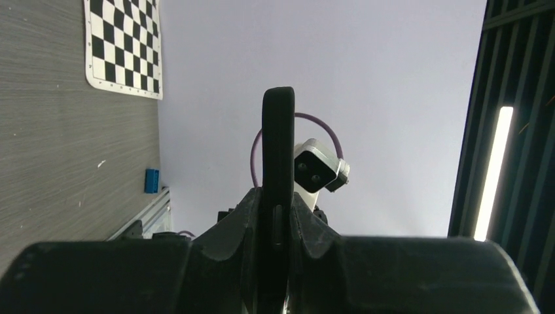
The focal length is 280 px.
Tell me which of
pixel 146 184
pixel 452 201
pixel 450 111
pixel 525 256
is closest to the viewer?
pixel 146 184

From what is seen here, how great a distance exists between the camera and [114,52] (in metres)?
0.566

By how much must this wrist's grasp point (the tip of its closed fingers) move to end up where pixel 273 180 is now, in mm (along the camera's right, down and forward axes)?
(2, -10, -42)

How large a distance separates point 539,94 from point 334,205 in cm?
192.8

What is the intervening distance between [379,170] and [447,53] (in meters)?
0.392

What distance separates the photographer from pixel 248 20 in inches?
31.15

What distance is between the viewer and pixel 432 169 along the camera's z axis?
2.919 ft

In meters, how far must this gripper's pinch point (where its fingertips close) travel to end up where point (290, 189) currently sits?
0.042

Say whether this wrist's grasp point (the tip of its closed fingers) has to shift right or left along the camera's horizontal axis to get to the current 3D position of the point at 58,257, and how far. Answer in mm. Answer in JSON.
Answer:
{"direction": "left", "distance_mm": 22}

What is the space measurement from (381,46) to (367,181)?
40.7 cm

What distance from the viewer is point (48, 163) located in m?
0.406

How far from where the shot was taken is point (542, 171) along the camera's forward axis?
1875 mm

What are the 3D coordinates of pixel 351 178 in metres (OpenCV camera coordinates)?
(0.235, 0.068, 0.894)

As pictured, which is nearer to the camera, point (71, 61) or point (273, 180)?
point (273, 180)

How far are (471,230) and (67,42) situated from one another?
3045 millimetres

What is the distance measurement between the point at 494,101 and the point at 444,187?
6.517 ft

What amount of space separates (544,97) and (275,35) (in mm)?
2061

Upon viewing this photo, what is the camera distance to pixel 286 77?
82.5cm

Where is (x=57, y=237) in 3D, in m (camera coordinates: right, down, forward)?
(-0.337, 0.122, 0.429)

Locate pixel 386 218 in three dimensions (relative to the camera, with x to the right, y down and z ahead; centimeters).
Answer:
(35.7, 19.9, 92.4)

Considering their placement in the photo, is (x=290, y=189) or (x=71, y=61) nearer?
(x=290, y=189)

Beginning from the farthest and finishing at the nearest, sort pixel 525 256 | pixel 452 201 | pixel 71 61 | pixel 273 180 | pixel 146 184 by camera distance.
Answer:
pixel 525 256, pixel 452 201, pixel 146 184, pixel 71 61, pixel 273 180

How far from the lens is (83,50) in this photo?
0.473 meters

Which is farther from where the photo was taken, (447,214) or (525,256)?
(525,256)

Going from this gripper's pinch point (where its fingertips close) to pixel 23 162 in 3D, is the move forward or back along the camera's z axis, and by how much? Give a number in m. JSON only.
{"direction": "forward", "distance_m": 0.216}

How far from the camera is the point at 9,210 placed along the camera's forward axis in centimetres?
34.9

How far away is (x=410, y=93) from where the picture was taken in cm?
83.9
